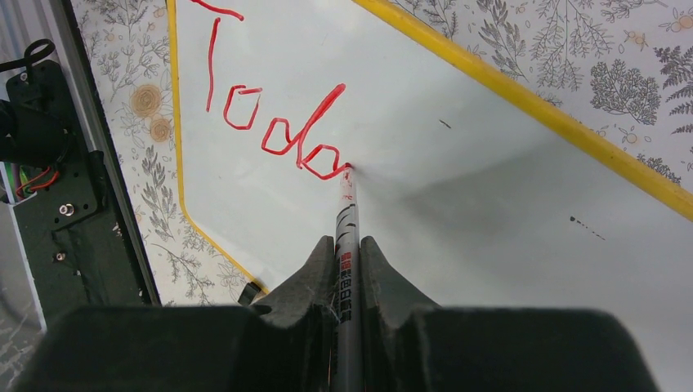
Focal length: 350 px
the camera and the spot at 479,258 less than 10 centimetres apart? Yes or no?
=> No.
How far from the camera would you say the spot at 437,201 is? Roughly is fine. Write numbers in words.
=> Eighteen centimetres.
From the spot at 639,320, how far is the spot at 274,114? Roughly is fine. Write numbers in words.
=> Twenty-one centimetres.
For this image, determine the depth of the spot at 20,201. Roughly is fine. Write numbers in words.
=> Forty-two centimetres.
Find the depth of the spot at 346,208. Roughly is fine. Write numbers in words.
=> Sixteen centimetres.
